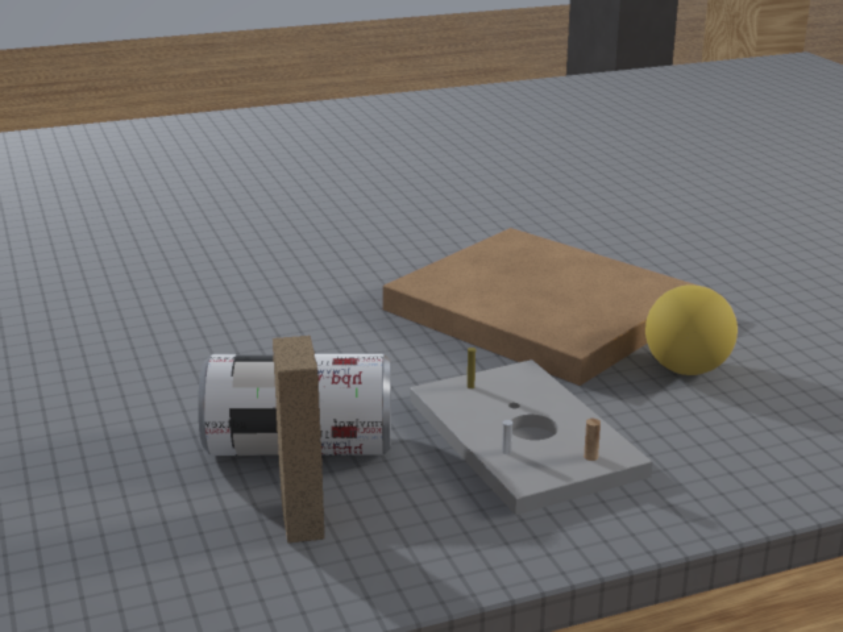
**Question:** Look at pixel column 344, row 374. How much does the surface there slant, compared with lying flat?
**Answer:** About 24 degrees.

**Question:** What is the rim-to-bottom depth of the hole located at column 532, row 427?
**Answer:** About 1 cm.

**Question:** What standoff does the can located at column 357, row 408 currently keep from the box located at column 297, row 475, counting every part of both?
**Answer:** About 3 cm.

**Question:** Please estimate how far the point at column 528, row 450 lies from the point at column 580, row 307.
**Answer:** About 20 cm.

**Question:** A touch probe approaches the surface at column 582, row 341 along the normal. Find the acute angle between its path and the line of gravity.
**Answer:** About 0 degrees.

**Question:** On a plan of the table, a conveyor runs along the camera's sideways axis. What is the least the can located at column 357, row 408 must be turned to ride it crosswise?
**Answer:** About 89 degrees.

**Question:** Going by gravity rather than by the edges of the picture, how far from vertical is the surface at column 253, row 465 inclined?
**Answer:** About 90 degrees.

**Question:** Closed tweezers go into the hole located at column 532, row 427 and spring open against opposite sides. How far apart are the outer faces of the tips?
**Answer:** About 3 cm.

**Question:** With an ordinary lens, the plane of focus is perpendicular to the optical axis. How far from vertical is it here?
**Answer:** About 26 degrees.

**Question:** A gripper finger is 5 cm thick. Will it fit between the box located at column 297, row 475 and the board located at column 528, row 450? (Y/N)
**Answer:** Y.

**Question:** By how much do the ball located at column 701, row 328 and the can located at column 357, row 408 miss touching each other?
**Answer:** About 20 cm.

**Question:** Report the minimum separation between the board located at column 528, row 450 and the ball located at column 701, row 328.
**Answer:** About 8 cm.

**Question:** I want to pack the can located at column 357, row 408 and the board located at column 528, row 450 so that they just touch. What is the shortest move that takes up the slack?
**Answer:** About 3 cm.

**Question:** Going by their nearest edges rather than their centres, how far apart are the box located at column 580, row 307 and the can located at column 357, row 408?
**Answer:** About 13 cm.

